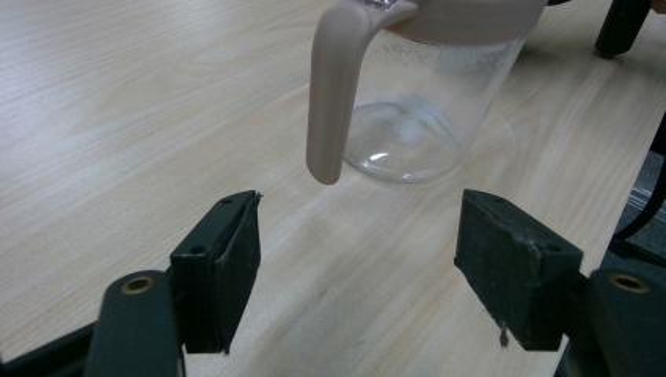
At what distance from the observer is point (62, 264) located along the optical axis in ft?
0.462

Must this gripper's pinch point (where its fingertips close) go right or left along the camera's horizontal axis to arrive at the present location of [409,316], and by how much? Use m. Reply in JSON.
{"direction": "right", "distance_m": 0.021}

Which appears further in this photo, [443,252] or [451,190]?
[451,190]

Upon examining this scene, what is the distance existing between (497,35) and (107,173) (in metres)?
0.186

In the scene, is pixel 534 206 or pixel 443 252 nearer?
pixel 443 252

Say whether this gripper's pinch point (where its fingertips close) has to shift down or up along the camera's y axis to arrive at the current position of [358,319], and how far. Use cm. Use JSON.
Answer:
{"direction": "down", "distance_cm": 4.5}

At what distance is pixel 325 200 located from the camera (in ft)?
0.570

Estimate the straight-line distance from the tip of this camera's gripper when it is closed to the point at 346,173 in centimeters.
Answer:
7.5

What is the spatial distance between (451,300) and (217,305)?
109mm

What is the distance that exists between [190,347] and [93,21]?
31.0 cm

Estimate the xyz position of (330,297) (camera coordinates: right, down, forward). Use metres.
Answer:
(-0.001, 0.045, 0.141)

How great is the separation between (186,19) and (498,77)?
0.851 feet

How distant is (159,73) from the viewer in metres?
0.234

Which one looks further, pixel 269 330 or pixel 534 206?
pixel 534 206

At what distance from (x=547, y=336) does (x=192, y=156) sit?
17.5 centimetres

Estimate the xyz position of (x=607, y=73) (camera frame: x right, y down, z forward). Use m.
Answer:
(0.230, -0.098, 0.284)

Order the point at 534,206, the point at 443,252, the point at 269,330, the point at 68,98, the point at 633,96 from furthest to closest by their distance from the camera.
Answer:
the point at 633,96, the point at 68,98, the point at 534,206, the point at 443,252, the point at 269,330

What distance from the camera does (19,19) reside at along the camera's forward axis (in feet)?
0.868

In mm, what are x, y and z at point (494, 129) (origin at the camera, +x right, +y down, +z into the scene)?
(105, -39, 222)

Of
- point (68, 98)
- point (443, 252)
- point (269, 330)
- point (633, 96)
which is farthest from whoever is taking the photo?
point (633, 96)

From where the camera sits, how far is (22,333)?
0.403 ft

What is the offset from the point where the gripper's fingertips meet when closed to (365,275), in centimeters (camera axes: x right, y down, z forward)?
(0.4, 3.0, 3.5)

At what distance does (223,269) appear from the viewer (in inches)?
2.76

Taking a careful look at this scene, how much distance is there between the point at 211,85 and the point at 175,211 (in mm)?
104

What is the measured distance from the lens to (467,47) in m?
0.120

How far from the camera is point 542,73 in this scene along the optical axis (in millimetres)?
276

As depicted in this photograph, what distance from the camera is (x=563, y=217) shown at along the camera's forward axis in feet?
0.585
